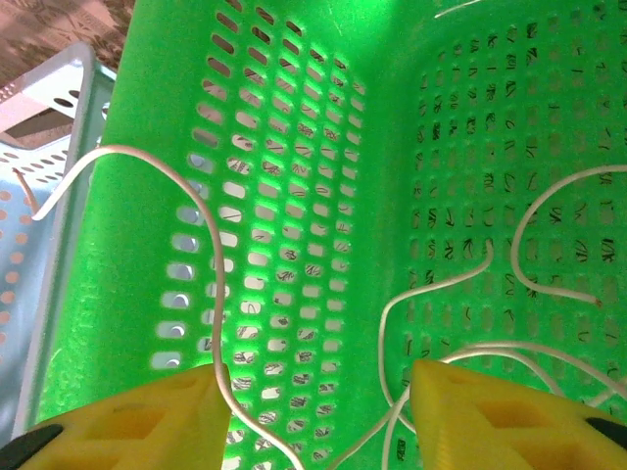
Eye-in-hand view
> Find the depth of the spot at pixel (457, 128).
a: 83 mm
b: 142 mm
b
> From the camera's point of view, which is nearer: the spot at pixel (352, 86) or the spot at pixel (579, 358)?
a: the spot at pixel (579, 358)
b: the spot at pixel (352, 86)
a
> How much further from the camera does the spot at pixel (67, 206) appear to be than the spot at pixel (139, 275)?
a: 48 mm
b: 82 mm
a
> What's the camera depth reading for the spot at pixel (337, 283)?
a: 370 mm
b: 226 mm
c: 138 mm
c
